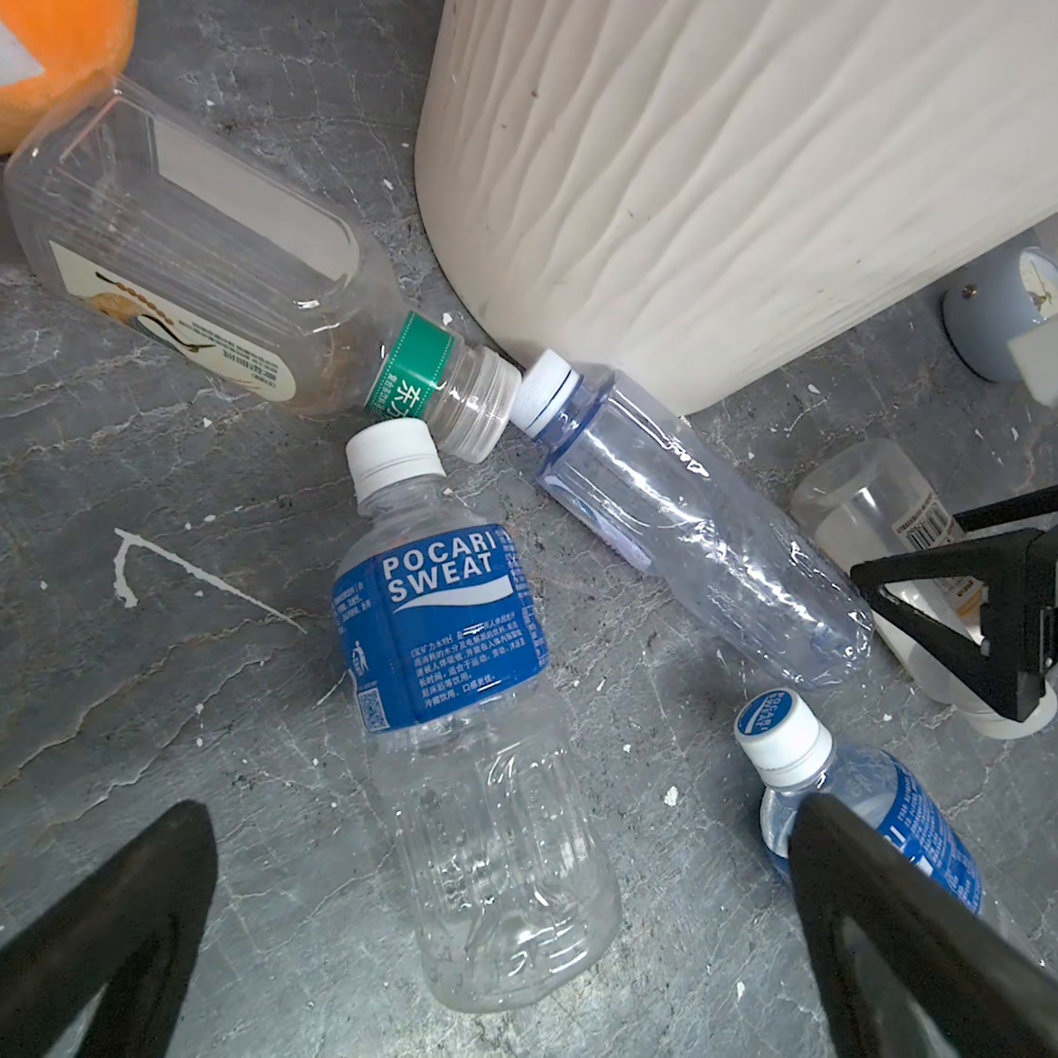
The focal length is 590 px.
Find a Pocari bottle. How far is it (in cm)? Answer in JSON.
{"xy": [444, 644], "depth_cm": 16.7}
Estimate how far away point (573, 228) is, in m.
0.207
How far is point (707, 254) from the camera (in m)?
0.192
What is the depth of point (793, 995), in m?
0.246
